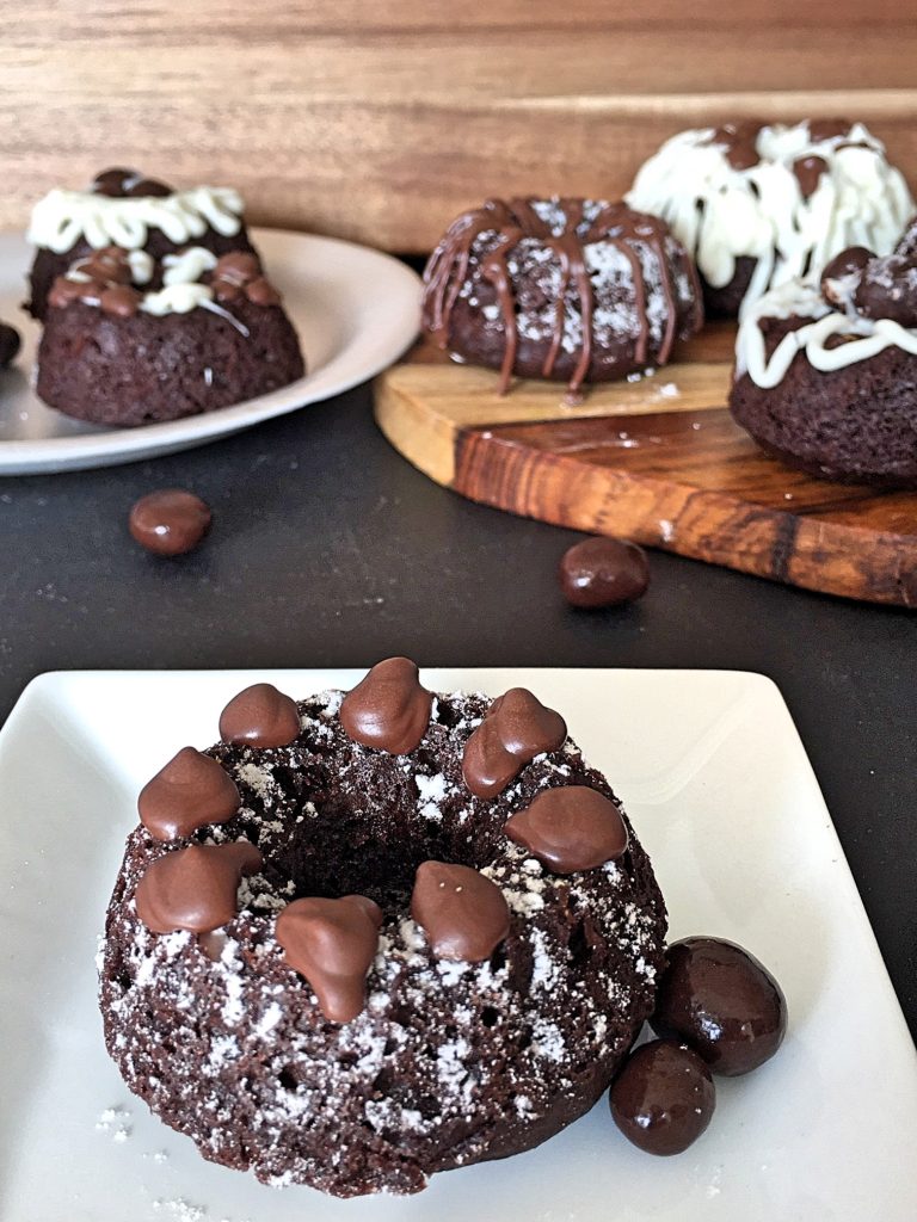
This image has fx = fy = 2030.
The mini chocolate bundt cake at column 379, row 937 sits 0.298 metres from the camera.
Between the point at column 802, row 4 and the point at column 322, row 1017, the one lying at greater depth is the point at column 802, row 4.
Between the scattered chocolate bean on counter at column 603, row 572 and the point at column 536, row 820, the one more in the foreground is the point at column 536, row 820.
The point at column 77, row 395 is at a depth of 0.480 metres.
The segment joining the scattered chocolate bean on counter at column 603, row 572 and the mini chocolate bundt cake at column 379, row 937 has a length of 0.143 metres.
